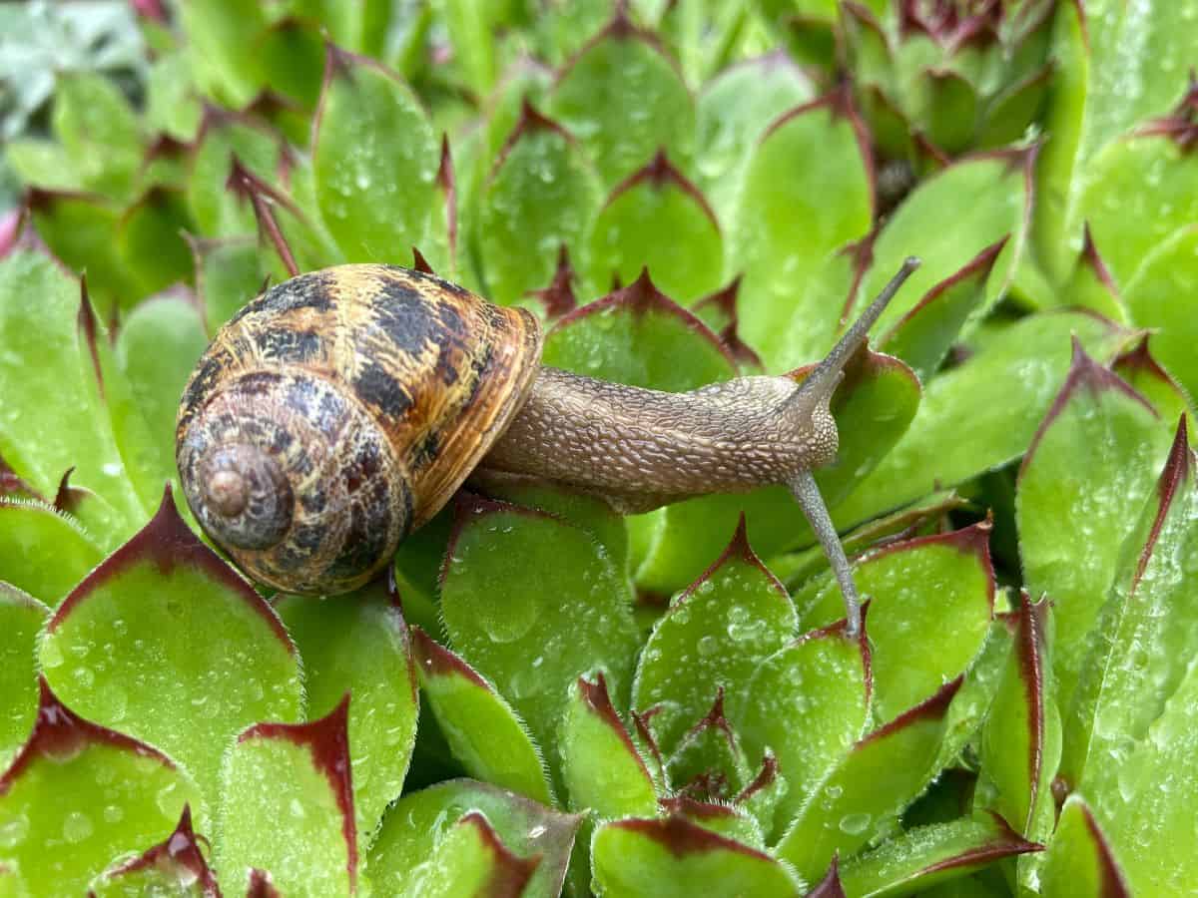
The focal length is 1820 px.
the spot at pixel (x=63, y=443) depth beyond the spot at pixel (x=555, y=574) (mm): 24
the fleshy leaf near (x=1083, y=498) ↔ the spot at pixel (x=555, y=574) distance (mm): 42
the spot at pixel (x=621, y=637)–the brown snail shell near (x=345, y=419) distance (mm): 27
